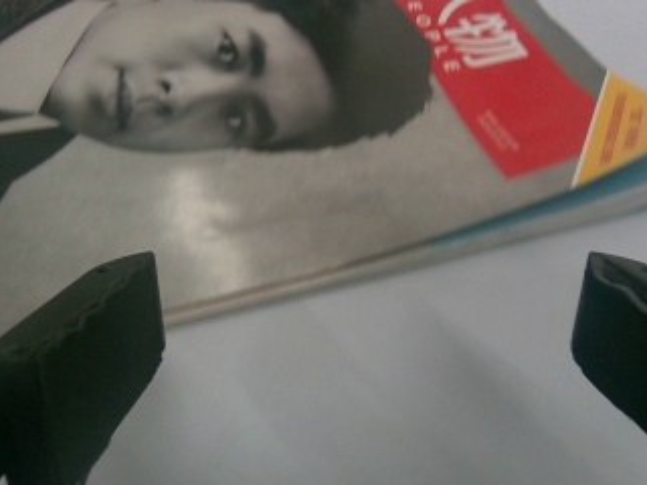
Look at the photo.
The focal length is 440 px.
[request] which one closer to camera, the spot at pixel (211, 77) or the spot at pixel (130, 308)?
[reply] spot at pixel (130, 308)
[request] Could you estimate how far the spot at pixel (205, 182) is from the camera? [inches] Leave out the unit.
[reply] 5.8
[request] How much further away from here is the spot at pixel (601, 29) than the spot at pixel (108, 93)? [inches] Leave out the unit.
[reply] 1.1
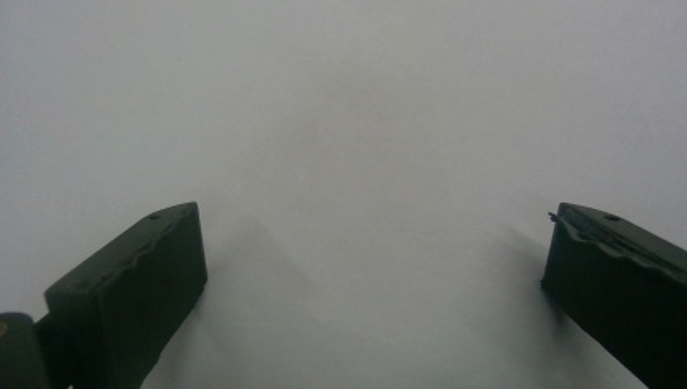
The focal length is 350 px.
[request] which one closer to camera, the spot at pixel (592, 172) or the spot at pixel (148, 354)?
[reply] spot at pixel (148, 354)
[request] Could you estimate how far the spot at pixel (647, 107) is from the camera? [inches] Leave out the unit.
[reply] 4.9
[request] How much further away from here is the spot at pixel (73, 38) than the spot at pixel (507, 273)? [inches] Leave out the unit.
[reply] 1.6
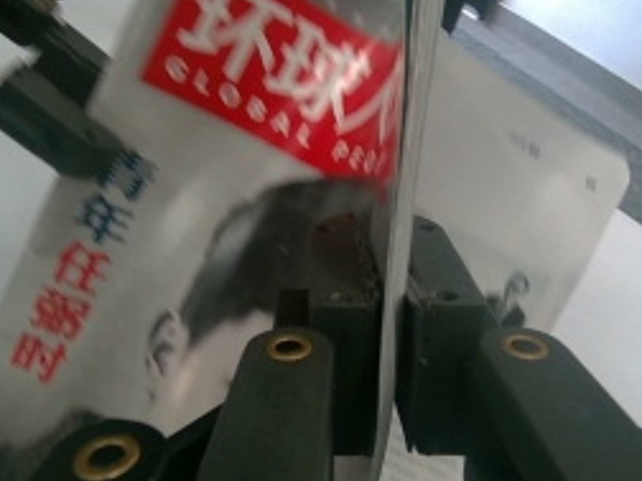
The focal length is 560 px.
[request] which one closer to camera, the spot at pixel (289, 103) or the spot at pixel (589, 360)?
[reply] spot at pixel (289, 103)
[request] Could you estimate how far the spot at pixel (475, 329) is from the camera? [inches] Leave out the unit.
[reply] 3.0
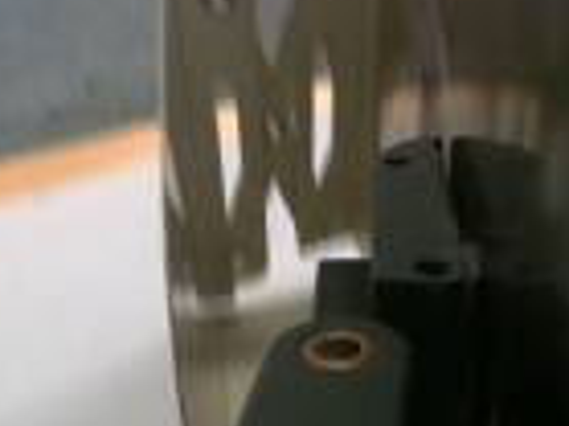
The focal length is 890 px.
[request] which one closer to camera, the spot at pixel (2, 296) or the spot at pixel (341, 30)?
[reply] spot at pixel (341, 30)
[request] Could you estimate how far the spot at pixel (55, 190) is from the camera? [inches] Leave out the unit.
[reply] 16.6
